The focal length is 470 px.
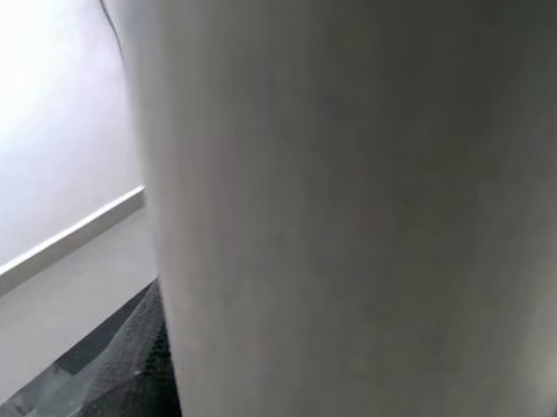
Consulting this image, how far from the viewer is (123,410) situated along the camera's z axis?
6.5 centimetres

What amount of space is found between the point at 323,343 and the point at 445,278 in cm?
1.6

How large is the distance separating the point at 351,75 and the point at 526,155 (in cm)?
1.9

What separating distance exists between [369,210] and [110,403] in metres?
0.04

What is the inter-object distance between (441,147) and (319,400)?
0.04 metres

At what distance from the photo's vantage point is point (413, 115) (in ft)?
0.15

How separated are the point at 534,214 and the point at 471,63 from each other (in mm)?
18

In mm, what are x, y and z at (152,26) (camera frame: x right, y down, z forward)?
(-14, -20, 49)

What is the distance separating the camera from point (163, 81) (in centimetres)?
5.1

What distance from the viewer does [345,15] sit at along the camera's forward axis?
0.141 ft

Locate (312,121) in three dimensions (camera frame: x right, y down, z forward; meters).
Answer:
(0.003, -0.009, 0.046)

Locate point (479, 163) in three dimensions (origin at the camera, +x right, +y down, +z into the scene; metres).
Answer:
(0.020, -0.004, 0.046)

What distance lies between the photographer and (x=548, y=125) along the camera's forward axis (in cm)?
4.6

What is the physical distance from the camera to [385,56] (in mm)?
43

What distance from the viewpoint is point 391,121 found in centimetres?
4.5

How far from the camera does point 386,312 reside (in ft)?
0.17

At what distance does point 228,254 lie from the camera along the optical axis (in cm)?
5.5
